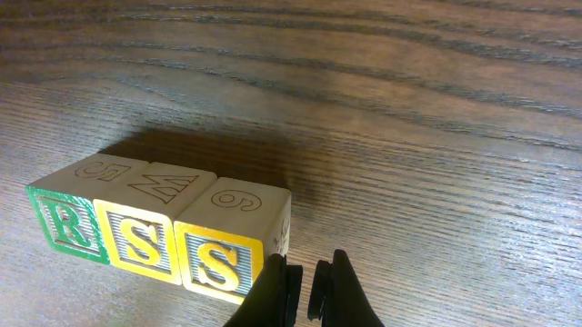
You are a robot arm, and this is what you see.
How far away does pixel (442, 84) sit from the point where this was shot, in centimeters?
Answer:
That's 8.3 cm.
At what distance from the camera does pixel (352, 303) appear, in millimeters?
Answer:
64 mm.
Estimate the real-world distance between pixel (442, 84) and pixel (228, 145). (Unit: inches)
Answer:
Just about 2.9 in.
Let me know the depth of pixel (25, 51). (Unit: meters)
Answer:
Close to 0.120 m.
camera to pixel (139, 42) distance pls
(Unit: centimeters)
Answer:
I'd estimate 10.4 cm.
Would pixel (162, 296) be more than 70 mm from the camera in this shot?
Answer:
Yes.
